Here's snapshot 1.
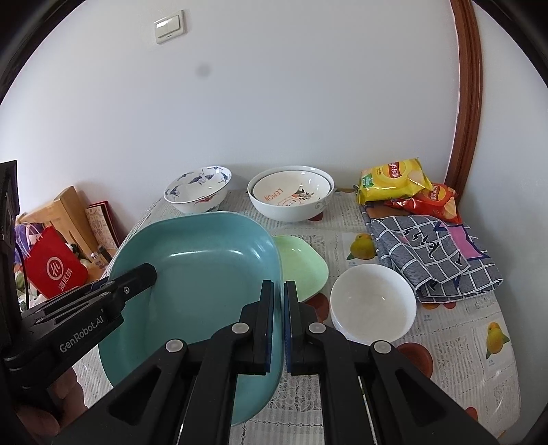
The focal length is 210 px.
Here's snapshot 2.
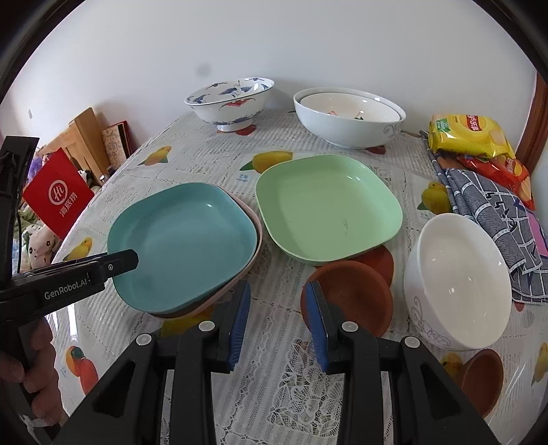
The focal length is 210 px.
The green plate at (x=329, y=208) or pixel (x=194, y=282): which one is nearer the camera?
pixel (x=194, y=282)
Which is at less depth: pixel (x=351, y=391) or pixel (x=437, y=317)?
pixel (x=351, y=391)
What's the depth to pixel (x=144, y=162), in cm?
34.5 cm
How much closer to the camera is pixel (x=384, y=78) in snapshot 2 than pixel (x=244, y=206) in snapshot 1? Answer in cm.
22.1 cm
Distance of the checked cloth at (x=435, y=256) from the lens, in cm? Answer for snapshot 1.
31.5 cm
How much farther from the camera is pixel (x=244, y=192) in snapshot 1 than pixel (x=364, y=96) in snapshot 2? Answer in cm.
25.0 cm
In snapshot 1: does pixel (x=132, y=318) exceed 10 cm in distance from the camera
yes
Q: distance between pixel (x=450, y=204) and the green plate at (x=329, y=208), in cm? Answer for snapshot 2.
18.8 cm
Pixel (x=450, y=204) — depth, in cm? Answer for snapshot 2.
22.4 cm
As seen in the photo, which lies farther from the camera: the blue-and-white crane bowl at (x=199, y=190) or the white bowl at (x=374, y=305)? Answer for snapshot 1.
the blue-and-white crane bowl
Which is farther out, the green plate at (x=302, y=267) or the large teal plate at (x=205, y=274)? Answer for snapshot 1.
the green plate
